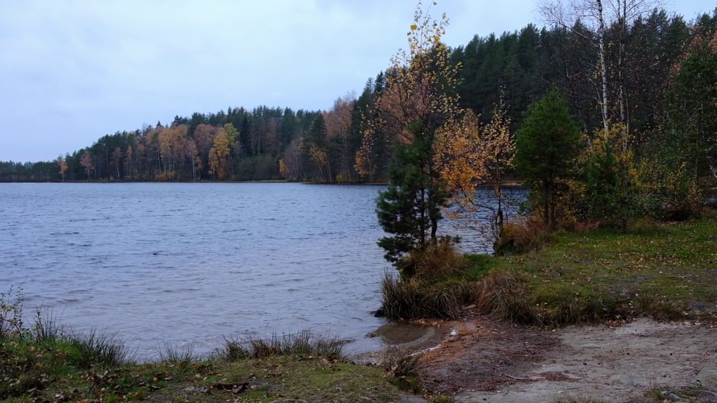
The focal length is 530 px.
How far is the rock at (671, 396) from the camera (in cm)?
608.6
